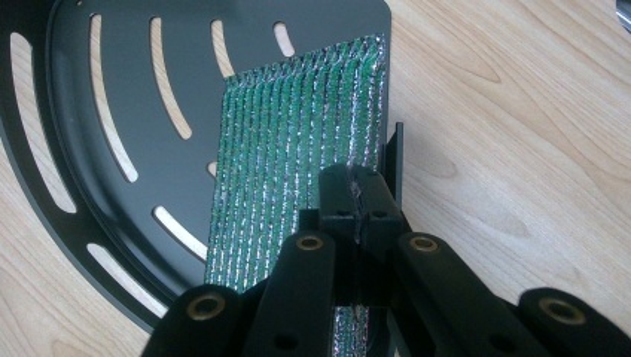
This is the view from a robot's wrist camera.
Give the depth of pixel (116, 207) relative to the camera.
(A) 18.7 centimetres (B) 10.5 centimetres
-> (A) 18.7 centimetres
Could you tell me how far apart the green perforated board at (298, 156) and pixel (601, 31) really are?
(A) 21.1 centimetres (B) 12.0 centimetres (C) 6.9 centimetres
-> (A) 21.1 centimetres
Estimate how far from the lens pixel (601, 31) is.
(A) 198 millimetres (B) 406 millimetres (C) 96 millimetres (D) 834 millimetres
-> (A) 198 millimetres
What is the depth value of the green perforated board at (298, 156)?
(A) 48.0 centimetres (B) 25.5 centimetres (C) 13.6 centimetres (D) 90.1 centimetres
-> (C) 13.6 centimetres
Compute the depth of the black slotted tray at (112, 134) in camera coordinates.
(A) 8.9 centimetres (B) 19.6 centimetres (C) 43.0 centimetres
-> (B) 19.6 centimetres
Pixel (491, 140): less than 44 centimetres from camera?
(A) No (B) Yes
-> (B) Yes
